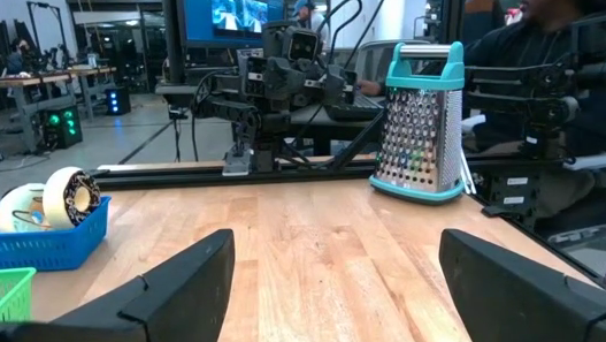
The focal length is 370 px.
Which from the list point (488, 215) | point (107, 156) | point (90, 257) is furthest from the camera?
point (107, 156)

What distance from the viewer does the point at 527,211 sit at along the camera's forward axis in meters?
0.81

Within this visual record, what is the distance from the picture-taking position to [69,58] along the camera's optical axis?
458.8 cm

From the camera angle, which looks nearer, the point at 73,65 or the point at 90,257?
the point at 90,257

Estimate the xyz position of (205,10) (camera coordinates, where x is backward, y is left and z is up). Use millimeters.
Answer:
(-1106, 290, 474)

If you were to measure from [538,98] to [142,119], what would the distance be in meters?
5.16

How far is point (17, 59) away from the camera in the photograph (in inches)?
147.52

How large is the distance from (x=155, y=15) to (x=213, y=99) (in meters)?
4.77

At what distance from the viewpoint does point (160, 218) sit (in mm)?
582

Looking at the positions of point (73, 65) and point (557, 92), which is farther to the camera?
point (73, 65)

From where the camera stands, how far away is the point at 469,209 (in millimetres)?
594

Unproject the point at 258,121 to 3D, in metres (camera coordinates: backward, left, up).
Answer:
(-0.693, 0.083, 0.091)

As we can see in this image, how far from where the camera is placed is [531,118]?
2.486 feet

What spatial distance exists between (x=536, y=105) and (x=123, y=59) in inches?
204.67

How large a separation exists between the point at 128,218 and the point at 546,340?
61.0 centimetres

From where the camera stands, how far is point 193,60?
1167mm

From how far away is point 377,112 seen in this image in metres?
1.01

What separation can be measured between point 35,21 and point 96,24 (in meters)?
0.66

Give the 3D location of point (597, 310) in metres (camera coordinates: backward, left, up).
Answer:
(-0.061, -0.049, -0.023)

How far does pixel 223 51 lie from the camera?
3.974 feet

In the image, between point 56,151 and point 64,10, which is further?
point 64,10

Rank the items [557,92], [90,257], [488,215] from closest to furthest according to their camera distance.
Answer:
1. [90,257]
2. [488,215]
3. [557,92]

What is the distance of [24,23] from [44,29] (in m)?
0.21
